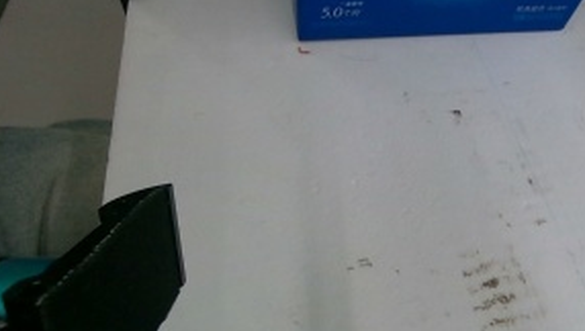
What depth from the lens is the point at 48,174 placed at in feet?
1.321

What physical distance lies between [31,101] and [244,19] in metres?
1.006

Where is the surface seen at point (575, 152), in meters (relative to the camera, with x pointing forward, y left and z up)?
(0.314, -0.215, 0.010)

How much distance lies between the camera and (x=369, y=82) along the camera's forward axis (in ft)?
1.163

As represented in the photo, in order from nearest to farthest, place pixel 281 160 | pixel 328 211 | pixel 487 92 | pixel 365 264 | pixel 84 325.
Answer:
pixel 84 325
pixel 365 264
pixel 328 211
pixel 281 160
pixel 487 92

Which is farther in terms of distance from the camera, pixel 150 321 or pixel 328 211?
pixel 328 211

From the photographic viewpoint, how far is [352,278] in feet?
0.892

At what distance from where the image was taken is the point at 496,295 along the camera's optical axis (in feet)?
0.860

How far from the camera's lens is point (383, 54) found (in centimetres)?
37.1

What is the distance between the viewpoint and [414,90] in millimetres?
349

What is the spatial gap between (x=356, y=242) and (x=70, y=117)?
1.064 meters

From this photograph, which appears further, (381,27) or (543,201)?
(381,27)

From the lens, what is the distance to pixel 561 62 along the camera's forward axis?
36.3 centimetres

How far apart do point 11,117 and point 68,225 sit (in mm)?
934

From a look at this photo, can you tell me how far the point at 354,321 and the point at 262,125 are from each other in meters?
0.155

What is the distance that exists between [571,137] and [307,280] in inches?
9.11

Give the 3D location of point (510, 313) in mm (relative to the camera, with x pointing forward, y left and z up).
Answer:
(256, -132, -90)

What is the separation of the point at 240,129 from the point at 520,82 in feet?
0.760

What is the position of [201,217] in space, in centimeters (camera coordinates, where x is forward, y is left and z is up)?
(29.7, 5.8, -3.4)

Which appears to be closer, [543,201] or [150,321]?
[150,321]

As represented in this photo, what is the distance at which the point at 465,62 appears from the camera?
364mm

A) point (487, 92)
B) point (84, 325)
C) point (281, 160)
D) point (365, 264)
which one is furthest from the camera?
point (487, 92)

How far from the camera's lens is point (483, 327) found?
0.828 feet
